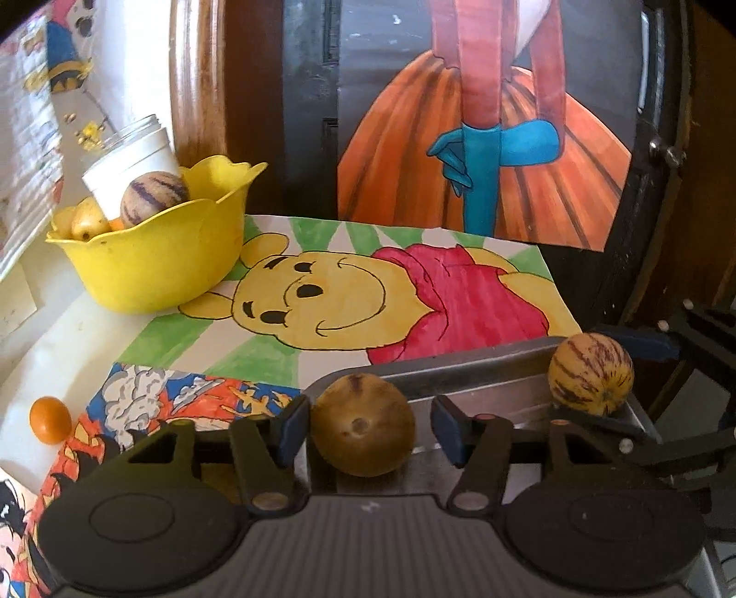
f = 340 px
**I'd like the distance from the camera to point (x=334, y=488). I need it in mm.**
151 millimeters.

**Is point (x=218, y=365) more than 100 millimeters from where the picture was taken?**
Yes.

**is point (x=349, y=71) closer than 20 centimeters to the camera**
No.

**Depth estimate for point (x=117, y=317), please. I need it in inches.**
9.9 inches.

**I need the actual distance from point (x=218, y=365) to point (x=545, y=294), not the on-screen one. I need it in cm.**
30.1 centimeters.

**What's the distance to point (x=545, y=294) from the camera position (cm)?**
31.1 centimeters.

